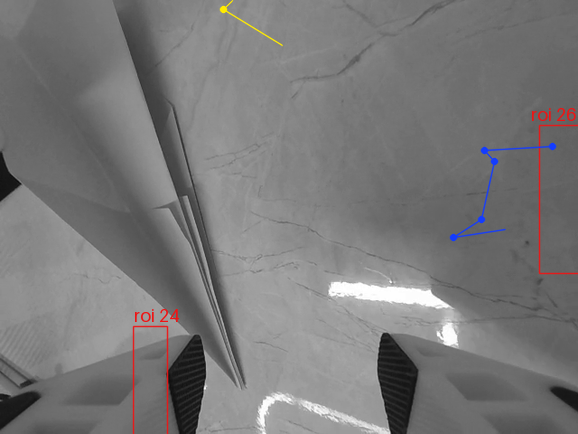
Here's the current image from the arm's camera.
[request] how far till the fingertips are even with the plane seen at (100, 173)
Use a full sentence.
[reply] The approach-axis offset between the TCP and the plane seen at (100, 173) is 10 centimetres.
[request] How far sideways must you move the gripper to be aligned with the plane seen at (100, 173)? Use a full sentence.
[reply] The TCP must translate sideways to align with the plane seen at (100, 173), by 9 centimetres to the left.
